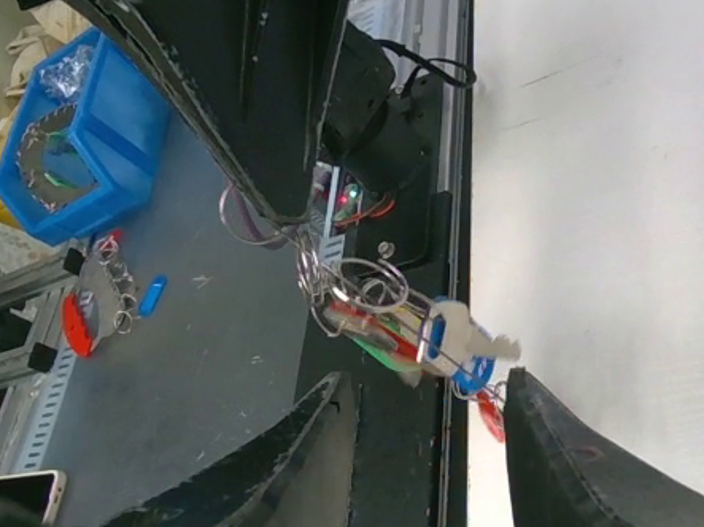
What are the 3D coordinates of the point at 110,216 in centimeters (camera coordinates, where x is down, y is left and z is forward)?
(-5.3, 27.8, 84.2)

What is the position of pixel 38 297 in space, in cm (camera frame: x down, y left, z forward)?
(4.5, 38.8, 90.7)

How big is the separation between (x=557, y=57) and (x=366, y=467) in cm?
34.9

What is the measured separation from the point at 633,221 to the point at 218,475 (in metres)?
0.393

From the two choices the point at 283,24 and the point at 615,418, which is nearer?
the point at 283,24

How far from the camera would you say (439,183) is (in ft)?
1.824

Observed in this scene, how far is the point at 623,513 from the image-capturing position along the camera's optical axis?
0.230 ft

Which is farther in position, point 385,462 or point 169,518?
point 385,462

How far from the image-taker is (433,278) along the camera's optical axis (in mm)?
507

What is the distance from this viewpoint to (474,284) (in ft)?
1.581

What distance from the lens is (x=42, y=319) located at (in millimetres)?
865

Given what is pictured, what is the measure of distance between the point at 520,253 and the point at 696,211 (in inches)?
4.69

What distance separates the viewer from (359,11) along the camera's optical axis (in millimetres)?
766

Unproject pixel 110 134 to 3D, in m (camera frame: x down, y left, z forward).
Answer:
(-0.144, 0.268, 0.819)

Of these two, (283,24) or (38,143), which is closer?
(283,24)

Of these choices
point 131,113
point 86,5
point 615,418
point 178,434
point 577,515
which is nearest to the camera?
point 577,515

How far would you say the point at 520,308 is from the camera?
0.447 metres

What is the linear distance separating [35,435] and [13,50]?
2.479 m

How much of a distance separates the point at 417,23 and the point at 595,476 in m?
0.659

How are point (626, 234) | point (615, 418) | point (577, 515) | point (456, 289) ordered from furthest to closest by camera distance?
1. point (456, 289)
2. point (626, 234)
3. point (615, 418)
4. point (577, 515)

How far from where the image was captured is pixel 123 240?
83.9 cm

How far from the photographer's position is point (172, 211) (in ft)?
2.626

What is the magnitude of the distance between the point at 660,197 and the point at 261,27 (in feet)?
1.014
